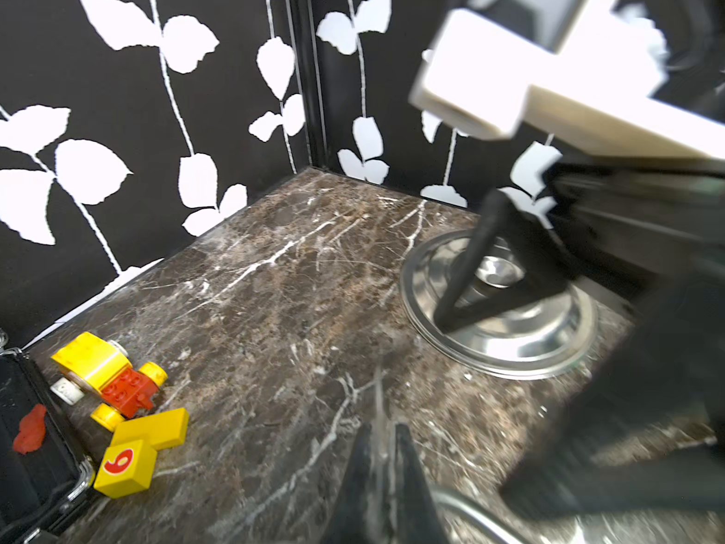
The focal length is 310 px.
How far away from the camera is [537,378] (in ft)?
1.097

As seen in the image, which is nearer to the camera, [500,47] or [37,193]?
[500,47]

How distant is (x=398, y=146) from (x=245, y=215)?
0.347 metres

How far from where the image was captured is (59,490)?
0.858 ft

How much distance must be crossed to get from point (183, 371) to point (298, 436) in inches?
6.22

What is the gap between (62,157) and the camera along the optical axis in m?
0.407

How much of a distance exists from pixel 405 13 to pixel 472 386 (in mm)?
576

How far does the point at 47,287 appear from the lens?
43.7 cm

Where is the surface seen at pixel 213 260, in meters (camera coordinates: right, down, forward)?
(-0.233, -0.019, 0.512)

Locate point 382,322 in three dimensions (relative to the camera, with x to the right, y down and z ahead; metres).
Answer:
(0.027, 0.061, 0.404)

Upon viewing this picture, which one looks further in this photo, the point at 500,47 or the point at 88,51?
the point at 88,51

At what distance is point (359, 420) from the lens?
0.319 meters

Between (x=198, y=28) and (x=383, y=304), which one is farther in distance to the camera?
(x=198, y=28)

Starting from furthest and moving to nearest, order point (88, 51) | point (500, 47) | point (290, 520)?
point (88, 51)
point (290, 520)
point (500, 47)

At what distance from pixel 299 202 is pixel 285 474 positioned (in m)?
0.456

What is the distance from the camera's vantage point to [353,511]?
0.063 m

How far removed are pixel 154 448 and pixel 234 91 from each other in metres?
0.523

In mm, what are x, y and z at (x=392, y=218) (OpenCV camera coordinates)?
(58, -94, 574)

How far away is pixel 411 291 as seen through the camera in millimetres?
436

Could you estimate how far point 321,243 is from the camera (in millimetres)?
530

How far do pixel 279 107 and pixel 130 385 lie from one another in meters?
0.543

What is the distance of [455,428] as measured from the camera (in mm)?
306

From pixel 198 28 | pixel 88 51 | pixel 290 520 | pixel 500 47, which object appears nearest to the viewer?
pixel 500 47
